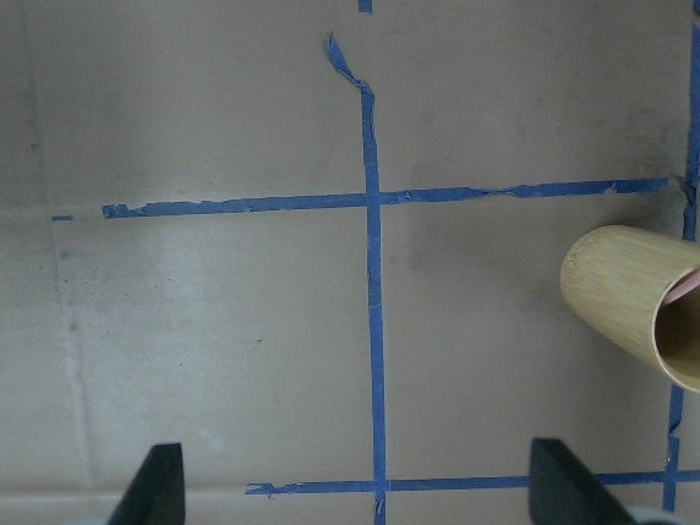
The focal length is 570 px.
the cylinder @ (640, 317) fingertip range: 9.3 in
